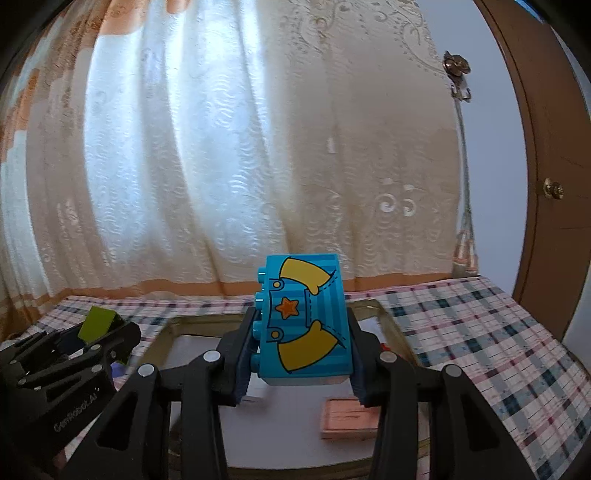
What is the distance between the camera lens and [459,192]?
0.312 metres

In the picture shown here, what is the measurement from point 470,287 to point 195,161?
0.546 meters

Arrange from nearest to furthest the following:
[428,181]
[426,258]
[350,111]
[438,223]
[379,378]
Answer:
[379,378]
[350,111]
[428,181]
[438,223]
[426,258]

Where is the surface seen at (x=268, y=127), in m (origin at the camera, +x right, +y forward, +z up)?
(-0.046, 0.308, 0.194)

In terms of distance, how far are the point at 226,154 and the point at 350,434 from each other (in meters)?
0.378

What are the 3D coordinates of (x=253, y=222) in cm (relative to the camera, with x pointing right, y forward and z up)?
(-7.1, 35.5, 5.1)

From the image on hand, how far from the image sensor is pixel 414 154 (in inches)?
11.54

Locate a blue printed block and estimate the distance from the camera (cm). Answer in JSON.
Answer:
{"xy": [303, 325], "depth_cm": 9.4}

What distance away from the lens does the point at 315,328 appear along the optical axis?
0.093 metres

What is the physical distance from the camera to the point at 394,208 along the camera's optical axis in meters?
0.331

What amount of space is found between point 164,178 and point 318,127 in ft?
0.863

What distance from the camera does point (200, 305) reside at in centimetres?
39.9

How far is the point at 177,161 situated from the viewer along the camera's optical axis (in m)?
0.321

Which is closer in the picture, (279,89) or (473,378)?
(473,378)

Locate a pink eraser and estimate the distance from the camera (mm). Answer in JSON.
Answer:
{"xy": [349, 419], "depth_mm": 151}

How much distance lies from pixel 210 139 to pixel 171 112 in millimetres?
105

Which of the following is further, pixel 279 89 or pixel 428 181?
pixel 428 181

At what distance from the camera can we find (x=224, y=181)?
0.330 meters

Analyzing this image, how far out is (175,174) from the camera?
0.323 metres
